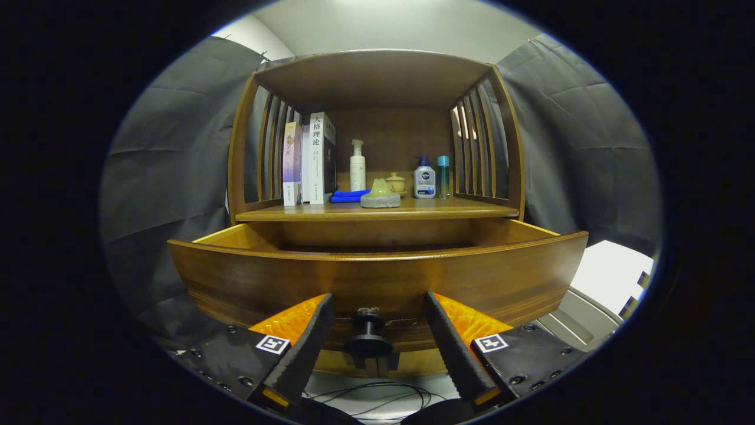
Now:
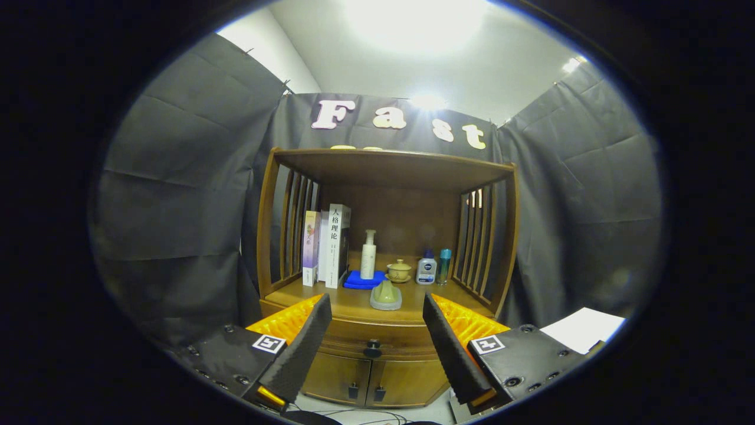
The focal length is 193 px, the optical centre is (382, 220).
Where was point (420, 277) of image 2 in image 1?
[418, 189]
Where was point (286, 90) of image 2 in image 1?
[264, 59]
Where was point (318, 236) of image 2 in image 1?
[299, 148]
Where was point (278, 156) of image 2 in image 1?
[257, 76]
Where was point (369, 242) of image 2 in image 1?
[357, 153]
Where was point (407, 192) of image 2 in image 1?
[393, 110]
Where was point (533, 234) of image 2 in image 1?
[531, 166]
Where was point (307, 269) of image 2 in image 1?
[287, 184]
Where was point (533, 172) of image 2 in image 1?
[522, 110]
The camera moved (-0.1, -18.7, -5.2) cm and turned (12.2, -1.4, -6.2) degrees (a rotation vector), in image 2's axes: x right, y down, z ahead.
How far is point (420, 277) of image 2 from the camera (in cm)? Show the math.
Match in image 1: (418, 189)
Lens distortion: too large to triangulate
Depth ~ 60.6 cm
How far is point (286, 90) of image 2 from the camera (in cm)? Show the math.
Match in image 1: (264, 59)
Lens distortion: too large to triangulate
Depth ~ 124.3 cm
